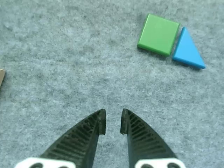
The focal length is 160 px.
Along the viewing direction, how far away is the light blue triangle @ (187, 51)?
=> Roughly 167 millimeters
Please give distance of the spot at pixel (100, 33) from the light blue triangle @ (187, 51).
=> Roughly 95 millimeters
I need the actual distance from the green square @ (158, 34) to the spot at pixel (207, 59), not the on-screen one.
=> Roughly 59 millimeters
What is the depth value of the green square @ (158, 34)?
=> Roughly 165 millimeters
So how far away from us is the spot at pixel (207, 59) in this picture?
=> Roughly 170 millimeters
